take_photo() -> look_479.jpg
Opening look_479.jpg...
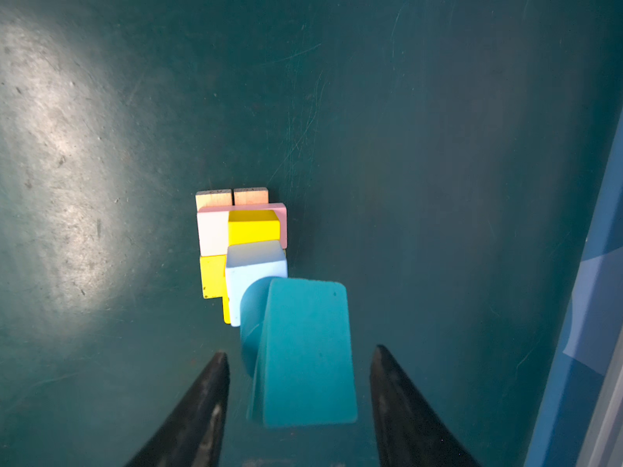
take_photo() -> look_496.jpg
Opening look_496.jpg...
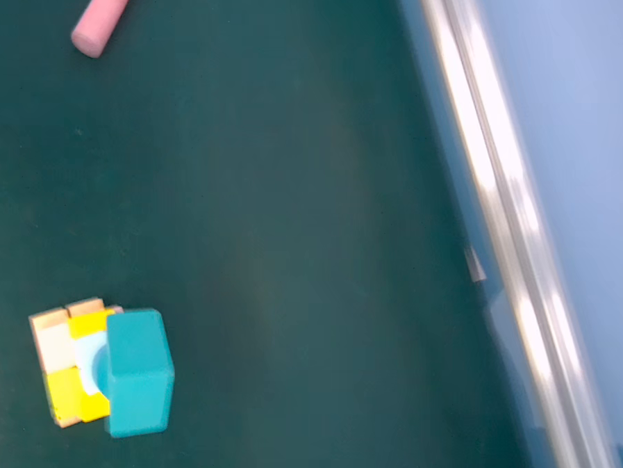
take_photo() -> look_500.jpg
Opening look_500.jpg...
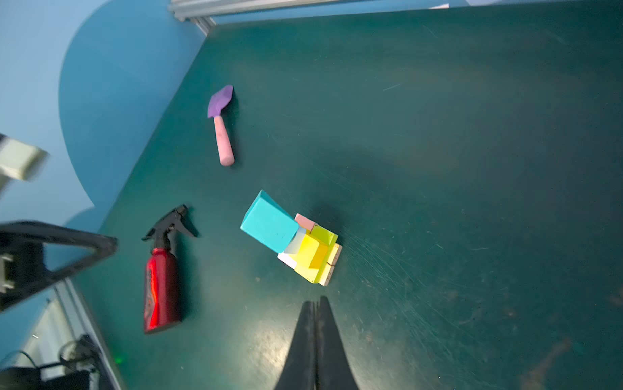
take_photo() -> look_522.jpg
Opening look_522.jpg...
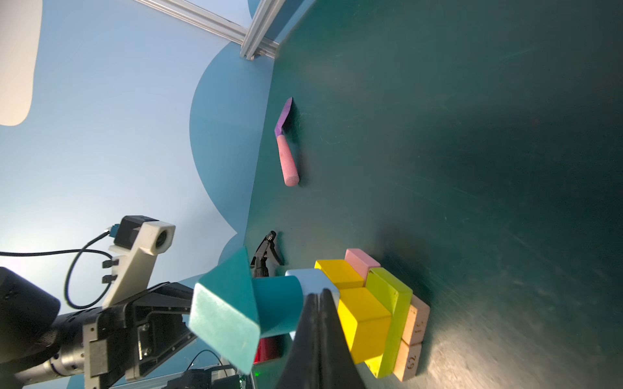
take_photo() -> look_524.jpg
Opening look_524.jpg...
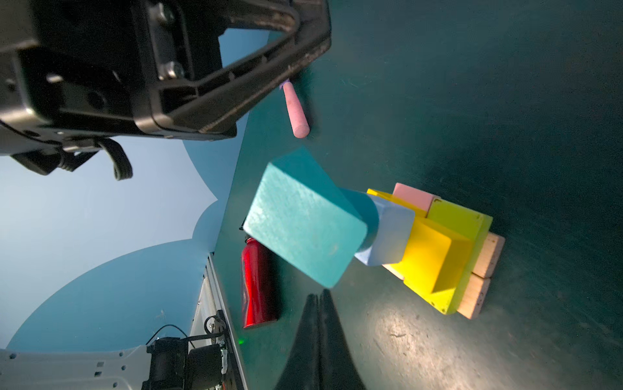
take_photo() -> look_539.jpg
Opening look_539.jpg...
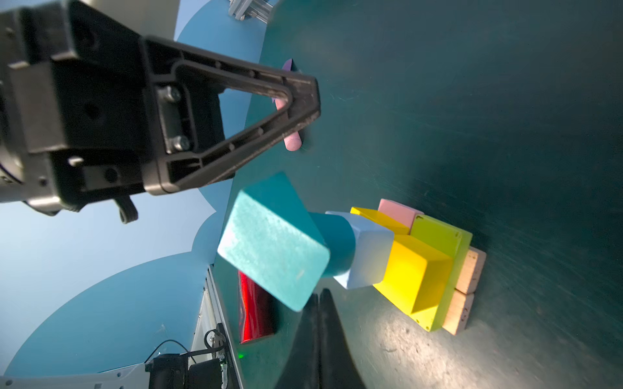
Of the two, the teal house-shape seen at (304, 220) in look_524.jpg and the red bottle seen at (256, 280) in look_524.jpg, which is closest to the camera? The teal house-shape.
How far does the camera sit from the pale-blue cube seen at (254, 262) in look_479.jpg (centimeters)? 12.0 cm.
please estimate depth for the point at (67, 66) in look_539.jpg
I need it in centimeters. 7.3 cm.
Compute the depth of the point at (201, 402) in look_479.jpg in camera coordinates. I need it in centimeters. 7.3 cm.
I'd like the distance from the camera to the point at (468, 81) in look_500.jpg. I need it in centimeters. 28.7 cm.
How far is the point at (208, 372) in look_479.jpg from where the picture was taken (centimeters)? 8.2 cm.
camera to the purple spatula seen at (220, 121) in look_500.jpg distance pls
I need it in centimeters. 44.5 cm.
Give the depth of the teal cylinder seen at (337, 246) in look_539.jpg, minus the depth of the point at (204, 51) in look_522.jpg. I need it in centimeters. -51.0 cm.
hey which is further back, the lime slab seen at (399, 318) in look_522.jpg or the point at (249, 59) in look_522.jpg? The point at (249, 59) in look_522.jpg.
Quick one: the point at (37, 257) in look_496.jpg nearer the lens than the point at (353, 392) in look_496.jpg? Yes.
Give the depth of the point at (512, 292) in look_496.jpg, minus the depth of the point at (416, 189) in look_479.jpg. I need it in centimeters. 22.2 cm.
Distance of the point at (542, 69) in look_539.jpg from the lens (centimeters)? 12.9 cm.
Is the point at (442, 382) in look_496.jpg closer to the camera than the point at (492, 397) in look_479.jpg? No.
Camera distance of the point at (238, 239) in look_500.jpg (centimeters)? 37.6 cm.
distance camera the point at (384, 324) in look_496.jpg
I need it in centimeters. 46.2 cm.
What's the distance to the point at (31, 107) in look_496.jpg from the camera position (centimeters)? 32.6 cm.
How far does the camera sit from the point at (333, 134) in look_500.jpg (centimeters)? 35.3 cm.
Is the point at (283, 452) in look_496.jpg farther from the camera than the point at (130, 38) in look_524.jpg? Yes.
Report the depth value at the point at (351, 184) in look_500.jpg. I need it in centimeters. 31.7 cm.
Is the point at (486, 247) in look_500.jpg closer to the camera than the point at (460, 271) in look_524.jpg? No.
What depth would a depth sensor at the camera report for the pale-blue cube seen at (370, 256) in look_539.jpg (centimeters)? 11.5 cm.
